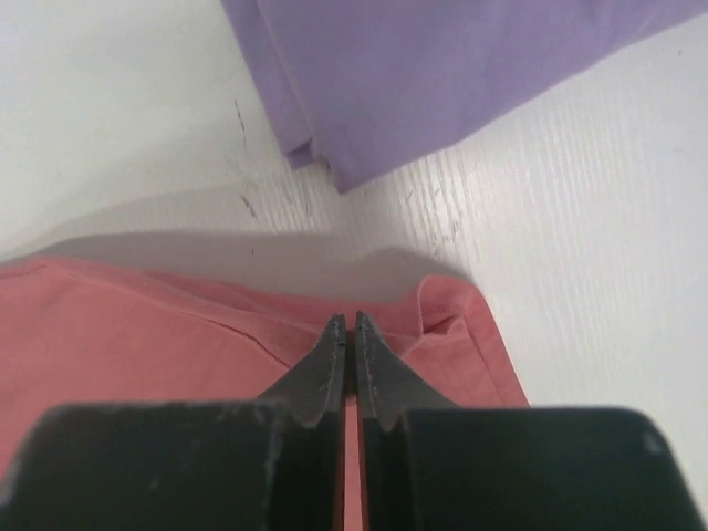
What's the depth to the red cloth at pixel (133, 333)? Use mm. ~240 mm
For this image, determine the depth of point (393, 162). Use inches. ~7.9 in
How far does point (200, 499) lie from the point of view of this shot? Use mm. ~28 mm
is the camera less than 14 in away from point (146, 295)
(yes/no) yes
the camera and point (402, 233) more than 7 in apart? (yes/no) yes
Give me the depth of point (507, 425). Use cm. ~3.1 cm
